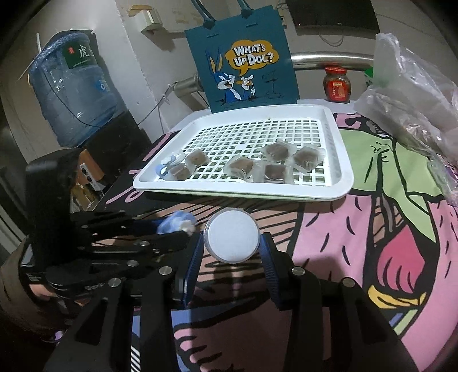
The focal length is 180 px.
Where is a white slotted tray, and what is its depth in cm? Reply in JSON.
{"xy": [226, 134], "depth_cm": 34.3}
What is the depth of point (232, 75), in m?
0.409
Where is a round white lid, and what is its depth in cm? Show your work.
Location: (231, 234)
Opposite edges: (212, 216), (251, 255)
Size in the image = sqrt((251 - 212)**2 + (255 - 216)**2) = 55 px
Actual size ~ 4.0 cm
Depth = focal length * actual size / size in the image = 180 * 4.0 / 55 = 13.1 cm
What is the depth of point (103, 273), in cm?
9.3
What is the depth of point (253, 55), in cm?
35.0
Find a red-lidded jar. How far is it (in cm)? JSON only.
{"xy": [336, 83], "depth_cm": 33.7}
